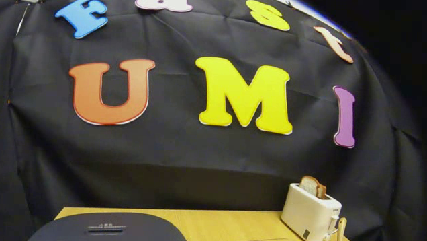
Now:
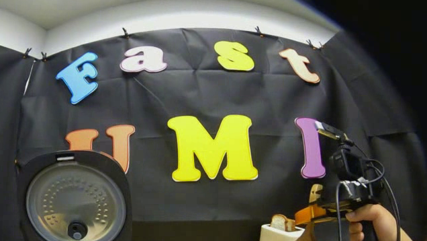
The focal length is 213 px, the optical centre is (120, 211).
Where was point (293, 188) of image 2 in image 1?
[324, 152]
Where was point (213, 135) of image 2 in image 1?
[248, 81]
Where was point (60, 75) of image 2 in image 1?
[60, 12]
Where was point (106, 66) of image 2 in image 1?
[117, 4]
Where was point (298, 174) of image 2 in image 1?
[330, 139]
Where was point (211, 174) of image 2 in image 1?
[244, 121]
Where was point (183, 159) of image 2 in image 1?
[213, 101]
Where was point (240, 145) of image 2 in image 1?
[276, 97]
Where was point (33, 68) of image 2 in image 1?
[27, 10]
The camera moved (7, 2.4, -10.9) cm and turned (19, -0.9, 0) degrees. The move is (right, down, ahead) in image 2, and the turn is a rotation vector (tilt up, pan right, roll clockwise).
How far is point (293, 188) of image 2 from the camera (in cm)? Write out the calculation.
In image 1: (324, 152)
Lens distortion: too large to triangulate
Depth by eye ≈ 61.6 cm
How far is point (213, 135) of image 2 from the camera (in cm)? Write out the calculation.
In image 1: (248, 81)
Lens distortion: too large to triangulate
Depth by eye ≈ 70.4 cm
